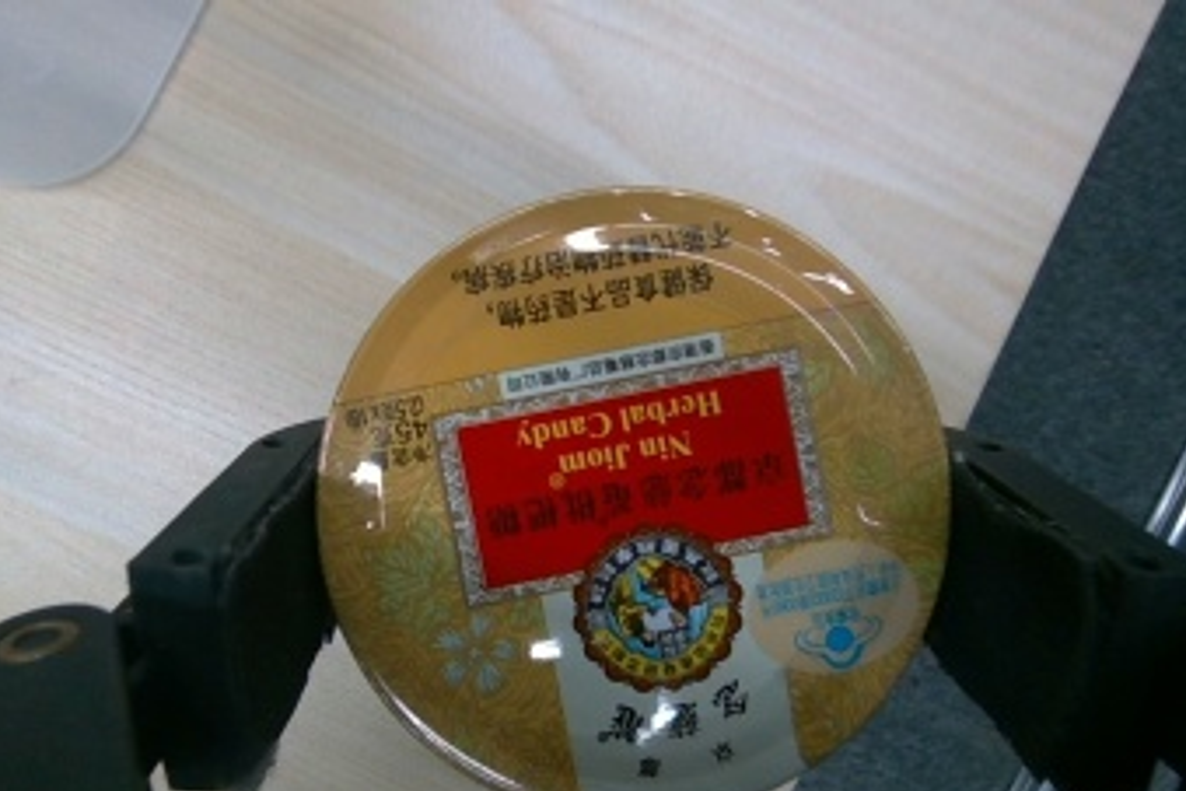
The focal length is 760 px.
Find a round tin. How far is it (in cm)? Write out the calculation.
Location: (631, 509)
Edge pixels: (320, 504), (946, 504)
Size in pixels = 946 - 320 = 626 px
Real size ≈ 6.0 cm
Distance from the camera = focal length × real size / size in pixels = 760 × 6.0 / 626 = 7.3 cm
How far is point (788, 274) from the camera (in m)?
0.07
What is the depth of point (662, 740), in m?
0.07
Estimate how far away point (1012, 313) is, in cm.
18.0
